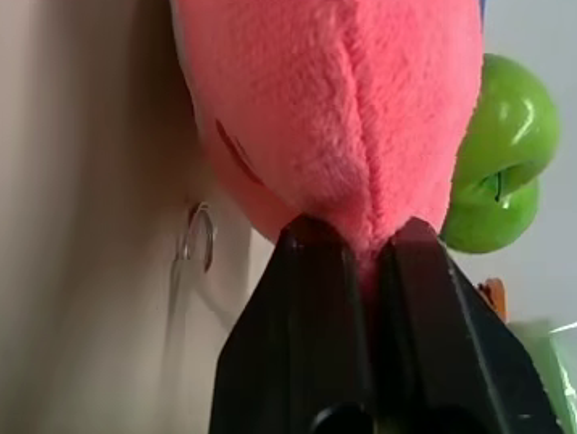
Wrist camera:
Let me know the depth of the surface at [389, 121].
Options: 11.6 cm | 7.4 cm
7.4 cm

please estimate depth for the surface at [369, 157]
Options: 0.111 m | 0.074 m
0.074 m

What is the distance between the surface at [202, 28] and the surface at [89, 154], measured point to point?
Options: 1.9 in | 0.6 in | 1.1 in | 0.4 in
1.1 in

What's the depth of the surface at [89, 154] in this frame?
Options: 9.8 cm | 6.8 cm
9.8 cm

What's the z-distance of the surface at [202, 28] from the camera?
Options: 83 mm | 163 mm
83 mm

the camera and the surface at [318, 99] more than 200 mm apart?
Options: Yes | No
No

